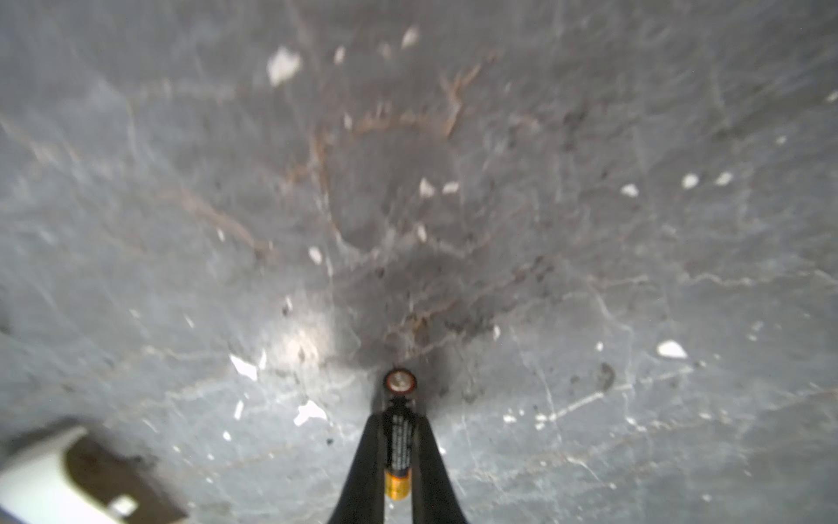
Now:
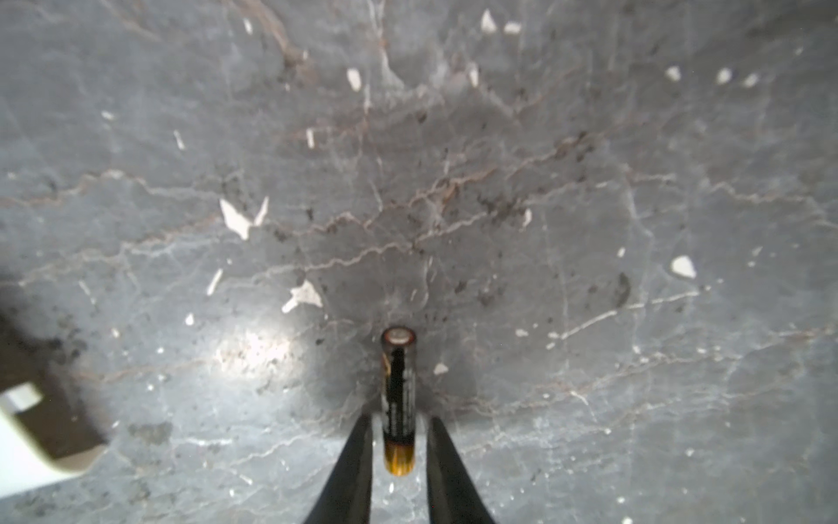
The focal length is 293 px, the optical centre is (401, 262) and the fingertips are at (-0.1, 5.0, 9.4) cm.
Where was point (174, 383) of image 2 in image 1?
[226, 476]
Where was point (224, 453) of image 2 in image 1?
[274, 518]
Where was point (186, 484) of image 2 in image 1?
out of view
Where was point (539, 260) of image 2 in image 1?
[515, 362]
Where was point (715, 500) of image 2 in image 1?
out of view
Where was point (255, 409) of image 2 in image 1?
[290, 489]
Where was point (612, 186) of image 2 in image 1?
[578, 295]
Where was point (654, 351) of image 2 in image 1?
[651, 420]
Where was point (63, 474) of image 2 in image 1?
out of view
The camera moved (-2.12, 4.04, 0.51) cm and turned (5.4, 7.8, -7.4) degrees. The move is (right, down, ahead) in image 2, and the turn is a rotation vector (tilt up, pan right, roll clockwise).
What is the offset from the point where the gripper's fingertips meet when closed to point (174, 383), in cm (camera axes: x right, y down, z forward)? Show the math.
Match in image 1: (226, 476)
Lens distortion: small, but non-square pixels can throw off triangulation
Depth ≈ 8.5 cm
Right of the camera ≈ -6.6 cm
Down from the camera ≈ 3.3 cm
From the fingertips = (right, down, depth) - fingertips = (-6.6, 3.3, 8.5) - (-0.1, 5.0, 9.4) = (-6.5, -1.7, -0.9) cm
Between the fingers? no
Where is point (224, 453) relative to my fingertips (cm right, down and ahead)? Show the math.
Match in image 1: (274, 518)
Lens distortion: small, but non-square pixels can throw off triangulation
Depth ≈ 9.4 cm
Right of the camera ≈ -5.7 cm
Down from the camera ≈ 5.7 cm
From the fingertips = (right, down, depth) - fingertips = (-5.7, 5.7, 9.4) - (-0.1, 5.0, 9.4) = (-5.6, 0.7, 0.0) cm
Between the fingers? no
